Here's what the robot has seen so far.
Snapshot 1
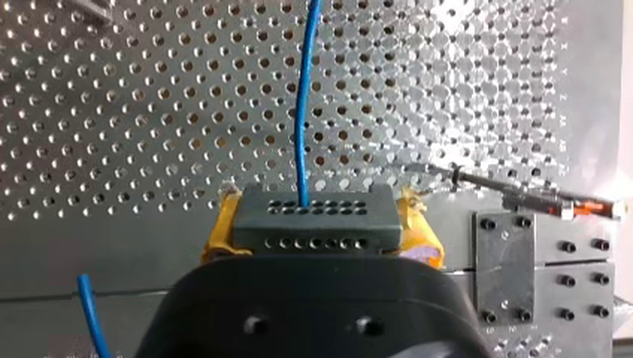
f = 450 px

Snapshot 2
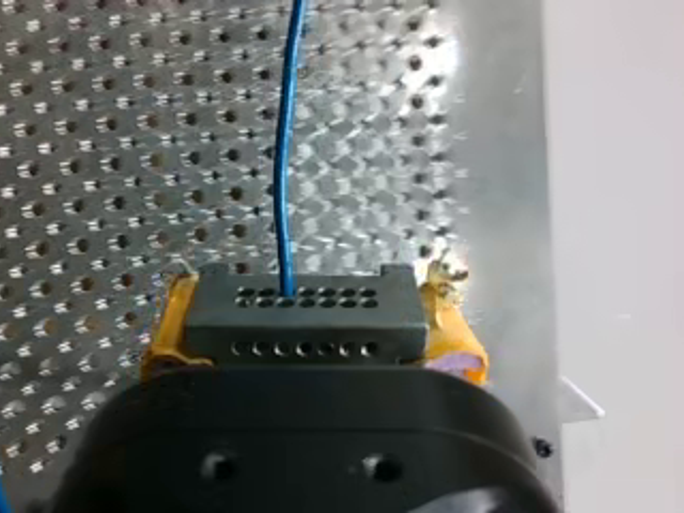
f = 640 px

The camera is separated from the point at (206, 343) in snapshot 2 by 108 mm.
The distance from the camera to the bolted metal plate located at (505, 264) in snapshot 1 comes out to 402 mm.
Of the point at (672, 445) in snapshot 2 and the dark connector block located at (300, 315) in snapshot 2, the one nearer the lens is the dark connector block located at (300, 315) in snapshot 2.
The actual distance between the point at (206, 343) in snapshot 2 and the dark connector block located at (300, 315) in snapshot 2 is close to 17 mm.
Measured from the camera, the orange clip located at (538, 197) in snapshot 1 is 236 mm away.
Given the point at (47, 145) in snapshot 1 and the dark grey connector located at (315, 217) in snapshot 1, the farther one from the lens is the point at (47, 145) in snapshot 1.
